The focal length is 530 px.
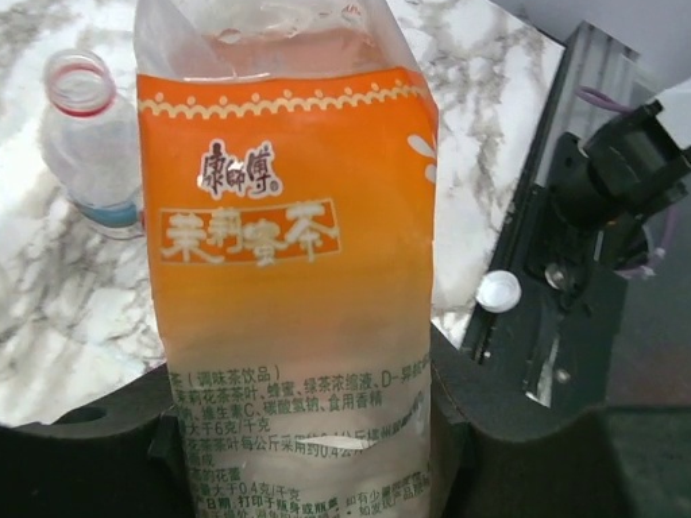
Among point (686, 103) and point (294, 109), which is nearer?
point (294, 109)

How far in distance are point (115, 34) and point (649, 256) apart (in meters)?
0.583

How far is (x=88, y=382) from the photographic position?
0.364 metres

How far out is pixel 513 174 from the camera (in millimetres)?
558

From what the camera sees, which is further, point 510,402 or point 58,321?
point 58,321

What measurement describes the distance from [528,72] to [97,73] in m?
0.518

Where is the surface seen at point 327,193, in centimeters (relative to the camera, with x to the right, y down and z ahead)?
(-0.2, -0.8, 6.6)

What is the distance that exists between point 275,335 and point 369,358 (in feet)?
0.042

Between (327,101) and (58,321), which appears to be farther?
(58,321)

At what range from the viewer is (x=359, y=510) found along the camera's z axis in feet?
0.242

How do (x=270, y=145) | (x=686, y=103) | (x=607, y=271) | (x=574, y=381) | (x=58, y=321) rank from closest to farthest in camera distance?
(x=270, y=145)
(x=58, y=321)
(x=686, y=103)
(x=574, y=381)
(x=607, y=271)

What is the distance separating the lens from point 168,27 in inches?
2.76

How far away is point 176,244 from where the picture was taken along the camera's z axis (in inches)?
2.53

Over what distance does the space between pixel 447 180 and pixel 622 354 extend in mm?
240

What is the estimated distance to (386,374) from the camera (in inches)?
2.83

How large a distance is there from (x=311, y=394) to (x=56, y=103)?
0.856ft

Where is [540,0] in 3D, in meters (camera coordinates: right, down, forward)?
(0.261, -0.346, 0.692)

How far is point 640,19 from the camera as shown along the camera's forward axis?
2.171 feet

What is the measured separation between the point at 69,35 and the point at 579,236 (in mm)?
521

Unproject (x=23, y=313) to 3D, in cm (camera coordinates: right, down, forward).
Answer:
(-22.3, 3.8, 36.9)

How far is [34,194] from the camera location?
403 millimetres

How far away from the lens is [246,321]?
0.217 feet

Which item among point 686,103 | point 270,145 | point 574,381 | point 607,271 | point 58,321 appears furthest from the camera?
point 607,271
